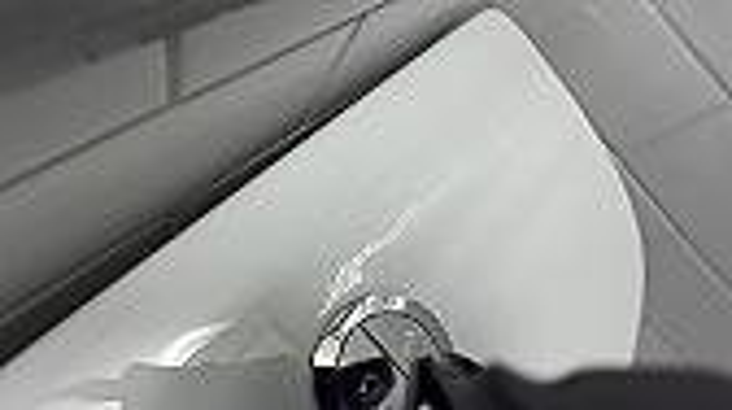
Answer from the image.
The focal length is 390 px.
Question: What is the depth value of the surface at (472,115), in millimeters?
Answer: 223

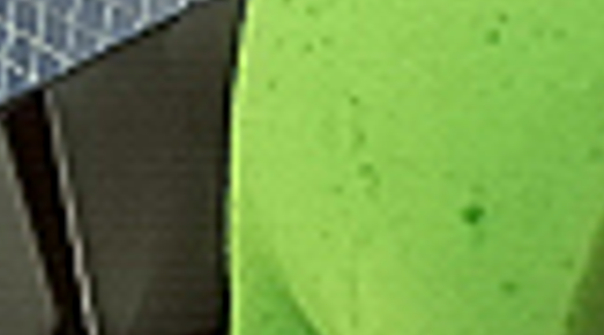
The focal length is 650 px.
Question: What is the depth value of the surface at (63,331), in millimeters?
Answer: 562

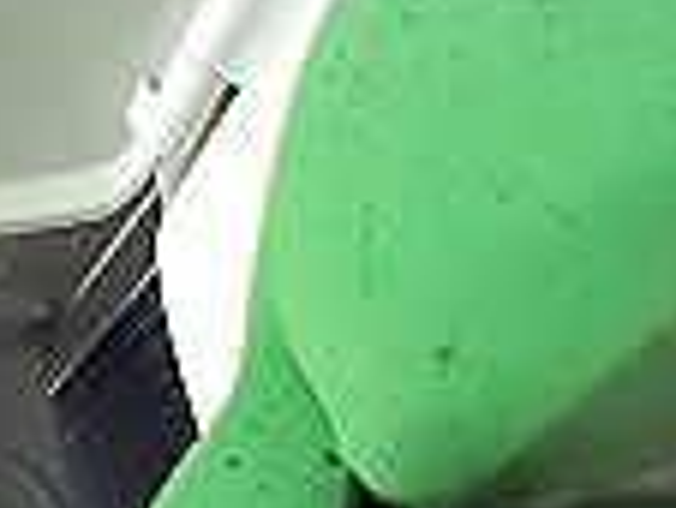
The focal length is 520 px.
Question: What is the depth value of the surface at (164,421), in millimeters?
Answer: 933

